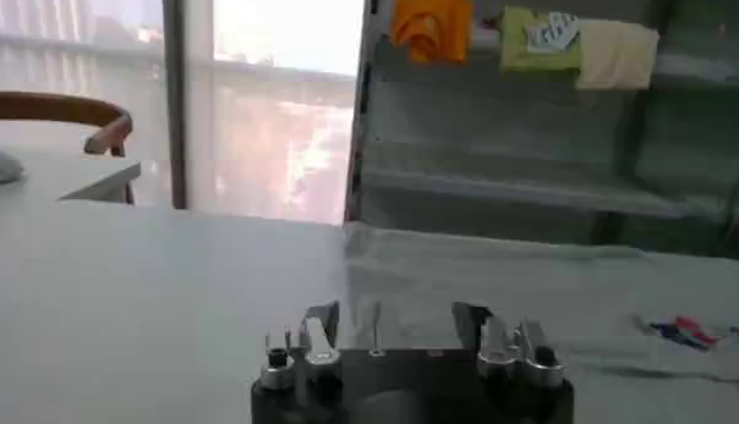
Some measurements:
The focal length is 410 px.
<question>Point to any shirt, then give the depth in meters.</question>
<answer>(520, 290), 0.39 meters</answer>
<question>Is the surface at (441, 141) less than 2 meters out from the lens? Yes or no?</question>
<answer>yes</answer>
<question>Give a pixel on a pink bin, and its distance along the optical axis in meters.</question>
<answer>not found</answer>
